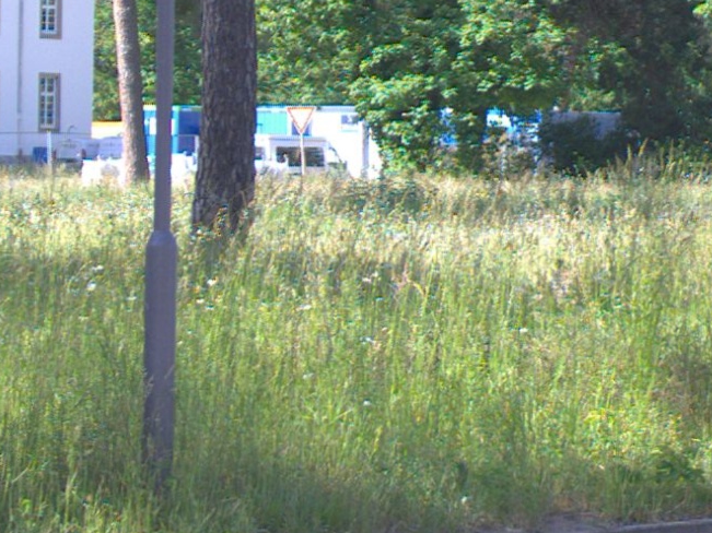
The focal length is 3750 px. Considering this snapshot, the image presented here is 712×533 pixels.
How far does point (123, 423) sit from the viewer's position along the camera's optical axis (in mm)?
13089

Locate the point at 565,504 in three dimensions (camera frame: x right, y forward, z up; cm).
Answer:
(77, 1381, -87)

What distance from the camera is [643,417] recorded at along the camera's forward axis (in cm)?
1472

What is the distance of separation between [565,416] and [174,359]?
6.64 ft

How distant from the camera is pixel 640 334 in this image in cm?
1604

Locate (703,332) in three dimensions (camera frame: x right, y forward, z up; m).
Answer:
(1.46, 15.74, -0.28)

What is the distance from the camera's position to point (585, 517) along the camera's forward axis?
14.0 meters

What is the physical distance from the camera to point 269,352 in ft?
48.3

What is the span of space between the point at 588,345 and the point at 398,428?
185 centimetres

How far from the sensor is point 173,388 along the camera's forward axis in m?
13.1

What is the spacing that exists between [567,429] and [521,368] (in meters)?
0.31

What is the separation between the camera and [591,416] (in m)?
14.6

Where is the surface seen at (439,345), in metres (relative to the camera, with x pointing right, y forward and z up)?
(0.35, 15.54, -0.33)

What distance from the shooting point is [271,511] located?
42.6 ft

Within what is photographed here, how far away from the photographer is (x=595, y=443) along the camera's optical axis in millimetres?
14511

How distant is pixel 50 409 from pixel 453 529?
1505mm
